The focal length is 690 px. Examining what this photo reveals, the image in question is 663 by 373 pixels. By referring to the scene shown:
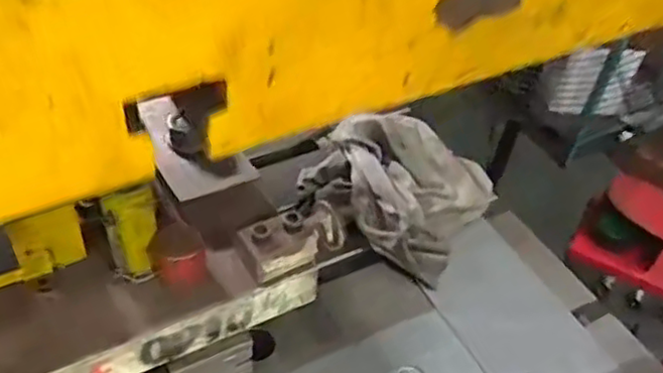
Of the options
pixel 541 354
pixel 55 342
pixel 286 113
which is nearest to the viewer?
pixel 286 113

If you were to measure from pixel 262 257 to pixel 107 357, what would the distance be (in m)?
0.15

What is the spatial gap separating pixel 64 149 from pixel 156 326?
333 millimetres

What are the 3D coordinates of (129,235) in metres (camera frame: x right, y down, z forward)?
(-0.163, 0.041, 0.561)

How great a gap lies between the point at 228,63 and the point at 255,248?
334mm

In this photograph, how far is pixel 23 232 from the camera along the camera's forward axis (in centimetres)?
56.6

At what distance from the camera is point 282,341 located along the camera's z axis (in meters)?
0.71

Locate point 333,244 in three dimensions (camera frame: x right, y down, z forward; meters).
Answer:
(0.002, 0.054, 0.628)

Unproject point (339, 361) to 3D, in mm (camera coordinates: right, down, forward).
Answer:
(8, 179, 693)

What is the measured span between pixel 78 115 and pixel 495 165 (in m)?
1.71

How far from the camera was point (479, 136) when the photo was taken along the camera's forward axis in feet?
6.31

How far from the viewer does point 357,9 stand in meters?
0.28

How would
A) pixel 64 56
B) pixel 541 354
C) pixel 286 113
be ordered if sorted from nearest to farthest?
pixel 64 56 < pixel 286 113 < pixel 541 354

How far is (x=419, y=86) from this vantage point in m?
0.33

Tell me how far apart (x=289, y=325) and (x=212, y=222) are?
154 millimetres

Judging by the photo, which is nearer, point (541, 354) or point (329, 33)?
point (329, 33)

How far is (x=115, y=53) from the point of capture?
23.8 centimetres

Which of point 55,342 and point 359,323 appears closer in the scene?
point 55,342

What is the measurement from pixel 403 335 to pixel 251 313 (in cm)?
19.2

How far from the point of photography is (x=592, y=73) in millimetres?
2276

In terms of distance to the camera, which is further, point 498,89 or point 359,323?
point 498,89

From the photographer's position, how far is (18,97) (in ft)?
0.76

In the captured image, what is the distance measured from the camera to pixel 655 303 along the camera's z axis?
1185 mm
